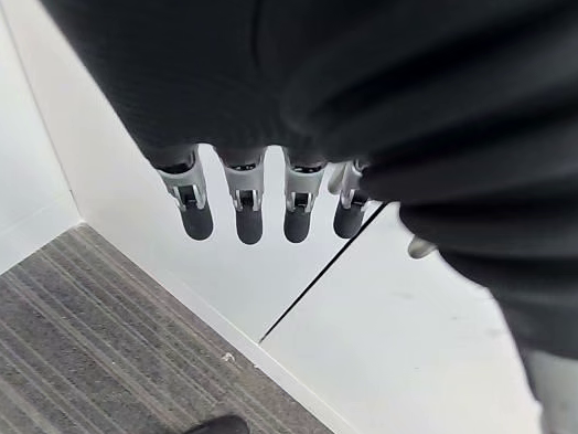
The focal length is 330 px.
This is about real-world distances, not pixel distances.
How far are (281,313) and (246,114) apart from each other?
349mm

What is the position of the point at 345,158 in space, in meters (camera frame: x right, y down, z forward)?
(0.012, -0.013, 0.074)

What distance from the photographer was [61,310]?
54.6 centimetres

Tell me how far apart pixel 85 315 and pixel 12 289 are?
4.75 inches

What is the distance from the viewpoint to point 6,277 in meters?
0.546

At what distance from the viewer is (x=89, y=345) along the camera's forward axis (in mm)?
535

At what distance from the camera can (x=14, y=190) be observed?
49.5 cm

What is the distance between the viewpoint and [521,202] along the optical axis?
0.186 feet

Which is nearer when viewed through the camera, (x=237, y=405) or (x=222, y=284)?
(x=222, y=284)

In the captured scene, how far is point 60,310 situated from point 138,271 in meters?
0.132

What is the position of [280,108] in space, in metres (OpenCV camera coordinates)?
(-0.002, -0.023, 0.074)

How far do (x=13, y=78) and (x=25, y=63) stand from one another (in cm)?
4.7

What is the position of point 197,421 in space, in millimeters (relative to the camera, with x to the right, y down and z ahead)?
(-148, 331, 526)

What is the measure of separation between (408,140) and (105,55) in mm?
59

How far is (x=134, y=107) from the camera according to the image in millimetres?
78

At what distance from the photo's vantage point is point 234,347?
0.587m

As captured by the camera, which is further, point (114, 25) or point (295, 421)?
point (295, 421)

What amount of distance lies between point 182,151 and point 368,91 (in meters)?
0.061

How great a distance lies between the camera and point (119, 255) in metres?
0.608

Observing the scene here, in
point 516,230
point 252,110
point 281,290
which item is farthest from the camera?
point 281,290

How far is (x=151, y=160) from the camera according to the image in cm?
10.2

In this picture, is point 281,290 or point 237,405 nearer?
point 281,290

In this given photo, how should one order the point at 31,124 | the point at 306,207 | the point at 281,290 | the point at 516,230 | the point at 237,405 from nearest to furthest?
the point at 516,230, the point at 306,207, the point at 281,290, the point at 31,124, the point at 237,405
